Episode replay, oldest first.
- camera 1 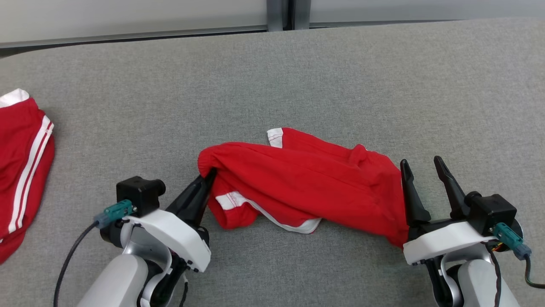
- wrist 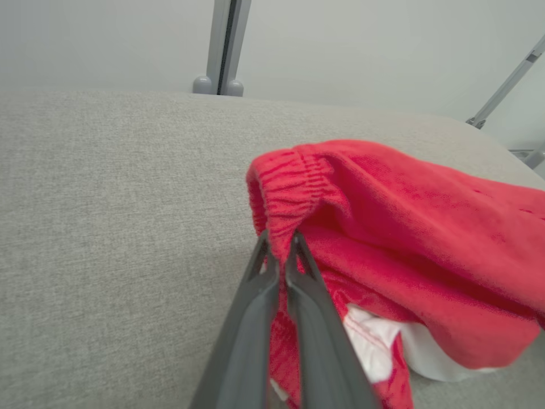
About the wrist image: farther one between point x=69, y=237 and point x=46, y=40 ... Point x=46, y=40
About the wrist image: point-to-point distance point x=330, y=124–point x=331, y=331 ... 327 mm
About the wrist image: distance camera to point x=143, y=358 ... 130 mm
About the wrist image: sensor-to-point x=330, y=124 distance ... 356 mm
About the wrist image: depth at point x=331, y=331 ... 62 mm
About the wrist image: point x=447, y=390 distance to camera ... 157 mm
